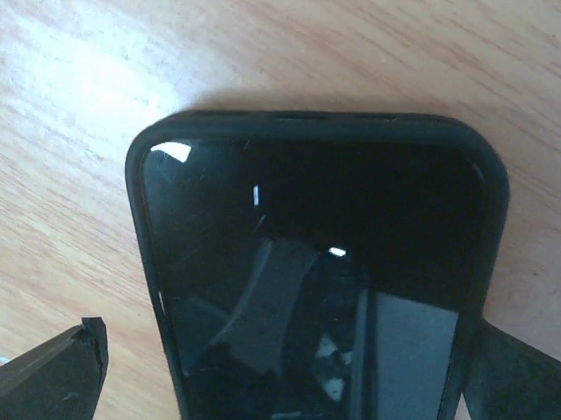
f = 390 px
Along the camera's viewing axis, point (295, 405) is 10 cm out.
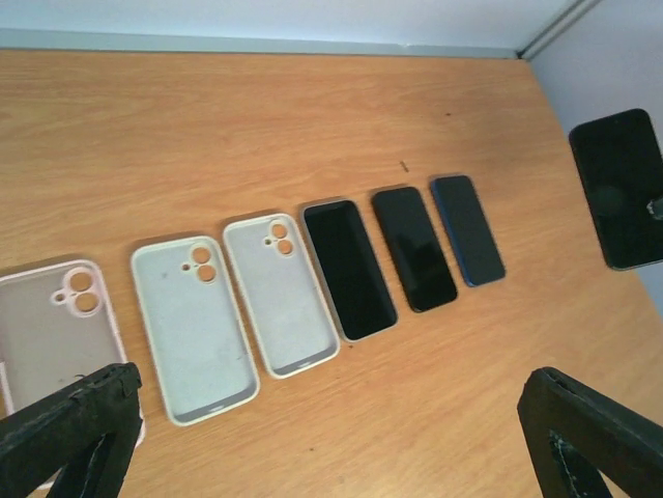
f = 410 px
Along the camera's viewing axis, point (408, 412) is 41 cm out.
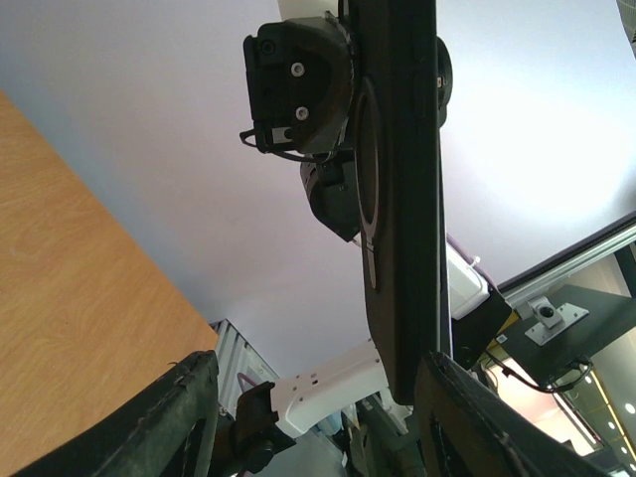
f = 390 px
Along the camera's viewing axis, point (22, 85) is 63 cm out.
